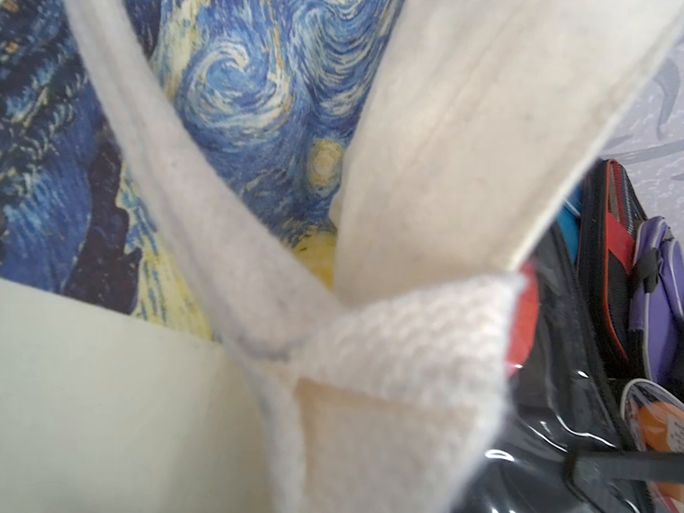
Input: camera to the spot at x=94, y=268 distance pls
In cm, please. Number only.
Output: 8.7
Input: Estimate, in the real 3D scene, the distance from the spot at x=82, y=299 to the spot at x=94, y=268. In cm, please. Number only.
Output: 0.7
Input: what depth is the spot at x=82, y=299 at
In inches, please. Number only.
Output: 3.4
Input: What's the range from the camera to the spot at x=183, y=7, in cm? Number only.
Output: 11.3
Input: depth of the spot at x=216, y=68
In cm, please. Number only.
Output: 11.8
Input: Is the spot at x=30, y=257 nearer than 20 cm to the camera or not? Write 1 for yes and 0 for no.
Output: 1
